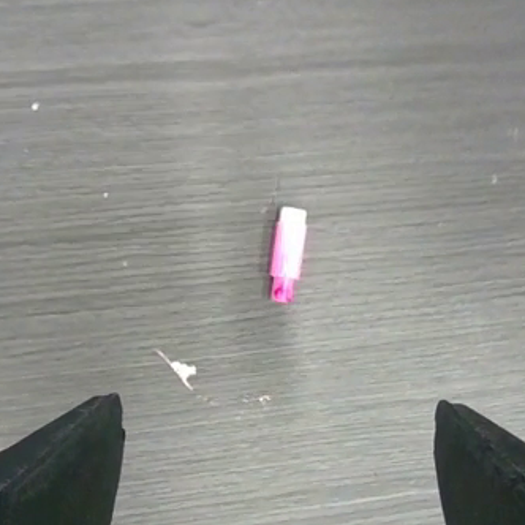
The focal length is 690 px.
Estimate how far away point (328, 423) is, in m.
0.32
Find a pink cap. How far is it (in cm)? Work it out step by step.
Pixel: (290, 231)
Opposite edges: (281, 303), (294, 207)
Apparent size = √((294 − 281)² + (303 − 207)²) = 97 px
Physical size ≈ 4.1 cm
Depth = focal length × physical size / apparent size = 690 × 4.1 / 97 = 29.2 cm
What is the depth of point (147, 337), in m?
0.30
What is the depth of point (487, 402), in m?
0.33
